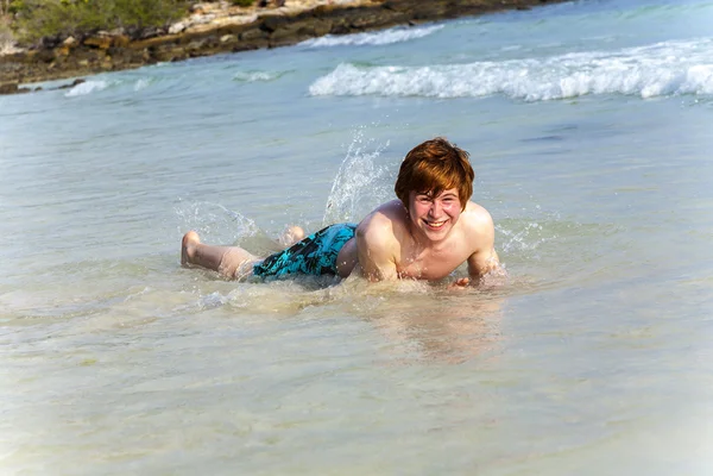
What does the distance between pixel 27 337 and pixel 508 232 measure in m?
3.36

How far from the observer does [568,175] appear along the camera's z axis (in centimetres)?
839

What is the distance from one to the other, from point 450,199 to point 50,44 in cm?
4744

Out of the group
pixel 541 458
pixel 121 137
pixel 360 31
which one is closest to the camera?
pixel 541 458

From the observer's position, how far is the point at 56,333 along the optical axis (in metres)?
5.18

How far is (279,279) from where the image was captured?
6.34 meters

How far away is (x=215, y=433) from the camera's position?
3.54m

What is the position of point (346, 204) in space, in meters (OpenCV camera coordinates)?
(-0.09, -0.29, 8.39)

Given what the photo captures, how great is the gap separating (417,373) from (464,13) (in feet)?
120

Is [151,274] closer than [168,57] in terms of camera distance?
Yes

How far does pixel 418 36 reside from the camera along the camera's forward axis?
1277 inches

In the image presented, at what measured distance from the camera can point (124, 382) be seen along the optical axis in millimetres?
4234

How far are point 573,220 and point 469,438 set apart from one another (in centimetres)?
386

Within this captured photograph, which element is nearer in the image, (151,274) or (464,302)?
(464,302)

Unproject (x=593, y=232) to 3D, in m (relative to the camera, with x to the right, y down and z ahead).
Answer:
(1.56, -0.04, 6.48)

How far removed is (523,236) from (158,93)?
19.6m

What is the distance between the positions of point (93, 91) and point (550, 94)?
1834 cm

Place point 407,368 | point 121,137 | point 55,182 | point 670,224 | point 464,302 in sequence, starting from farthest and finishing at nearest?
point 121,137, point 55,182, point 670,224, point 464,302, point 407,368

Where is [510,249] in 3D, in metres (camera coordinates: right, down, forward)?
(1.02, 0.07, 6.54)

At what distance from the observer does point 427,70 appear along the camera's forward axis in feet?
59.8

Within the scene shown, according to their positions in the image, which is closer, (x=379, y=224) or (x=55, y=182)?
(x=379, y=224)

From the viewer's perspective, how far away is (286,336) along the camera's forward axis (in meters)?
4.77

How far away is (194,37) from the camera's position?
1762 inches
